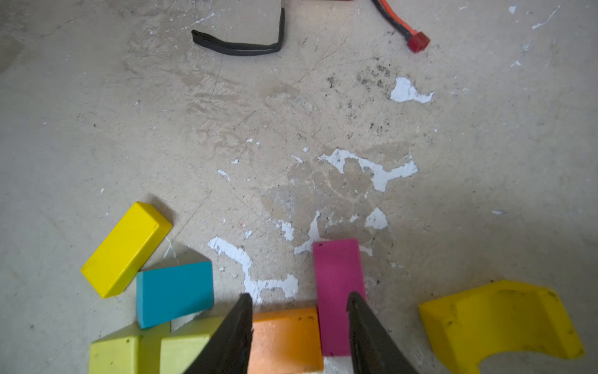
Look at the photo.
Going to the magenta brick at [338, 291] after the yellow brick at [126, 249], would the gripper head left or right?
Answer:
right
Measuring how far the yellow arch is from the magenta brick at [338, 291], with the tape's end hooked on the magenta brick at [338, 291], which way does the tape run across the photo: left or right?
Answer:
right
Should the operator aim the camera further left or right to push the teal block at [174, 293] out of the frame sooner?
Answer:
right
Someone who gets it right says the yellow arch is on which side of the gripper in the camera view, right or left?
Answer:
right
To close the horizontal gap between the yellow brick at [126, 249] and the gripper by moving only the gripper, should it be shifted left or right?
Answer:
left
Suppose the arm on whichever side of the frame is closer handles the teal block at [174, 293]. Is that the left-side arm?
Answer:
yes
